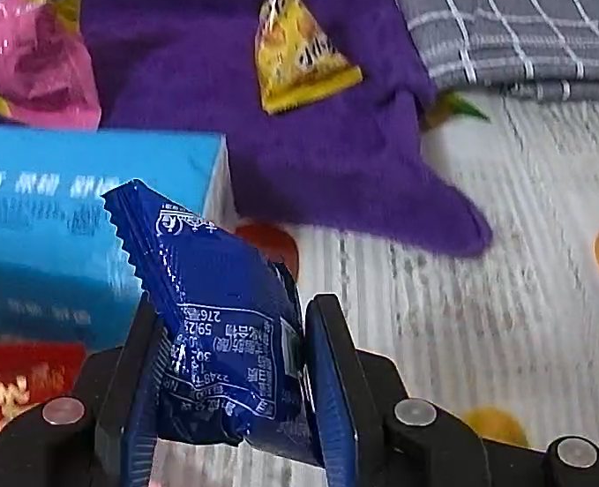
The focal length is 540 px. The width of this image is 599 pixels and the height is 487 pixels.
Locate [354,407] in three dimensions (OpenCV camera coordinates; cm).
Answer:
(0.9, 2.6, 8.5)

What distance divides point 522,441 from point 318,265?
0.425ft

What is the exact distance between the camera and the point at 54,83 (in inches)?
12.09

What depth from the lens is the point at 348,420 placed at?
0.083 metres

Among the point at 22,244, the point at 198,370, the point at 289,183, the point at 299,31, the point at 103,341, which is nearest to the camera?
the point at 198,370

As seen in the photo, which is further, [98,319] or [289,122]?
[289,122]

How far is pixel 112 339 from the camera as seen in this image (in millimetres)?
224

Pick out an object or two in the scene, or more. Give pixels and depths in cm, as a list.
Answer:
- blue box [53,233]: 20.2 cm
- pink-yellow snack bag [31,56]: 29.4 cm
- yellow snack bag [300,56]: 32.1 cm
- dark blue snack packet [220,303]: 9.7 cm
- purple towel [194,65]: 36.1 cm

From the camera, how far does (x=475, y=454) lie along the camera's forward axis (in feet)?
0.242

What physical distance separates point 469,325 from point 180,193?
0.476 ft

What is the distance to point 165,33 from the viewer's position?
38.8cm

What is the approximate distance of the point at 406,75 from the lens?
0.987 feet

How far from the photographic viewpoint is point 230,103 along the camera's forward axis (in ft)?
1.097

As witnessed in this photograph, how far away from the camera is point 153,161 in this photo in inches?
8.89

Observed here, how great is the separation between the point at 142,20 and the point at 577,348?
382 mm

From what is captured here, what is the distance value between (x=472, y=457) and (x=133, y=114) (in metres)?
0.309

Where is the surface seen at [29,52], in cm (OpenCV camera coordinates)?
(-16.6, -11.5, 29.1)

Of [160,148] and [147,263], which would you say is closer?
[147,263]
